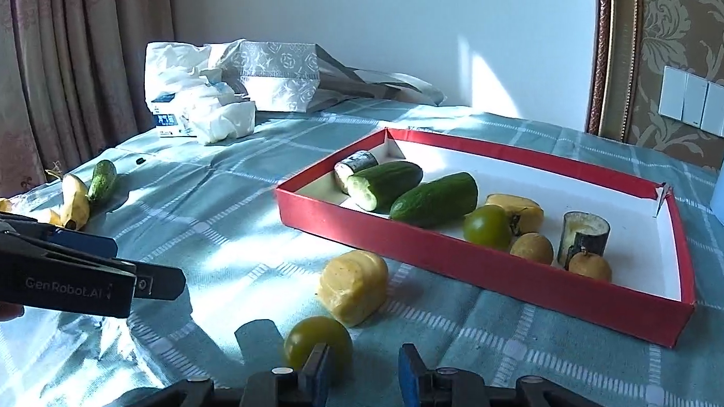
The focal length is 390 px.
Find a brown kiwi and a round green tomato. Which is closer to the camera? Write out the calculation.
Brown kiwi: pixel (588, 264), depth: about 21.6 cm
Round green tomato: pixel (487, 225), depth: about 25.3 cm
Compare the depths: 21.6 < 25.3
Closer: brown kiwi
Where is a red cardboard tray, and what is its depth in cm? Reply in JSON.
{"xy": [648, 302], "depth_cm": 17.6}
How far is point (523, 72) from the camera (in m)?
0.655
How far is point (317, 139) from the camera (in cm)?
49.7
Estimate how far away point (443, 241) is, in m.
0.238
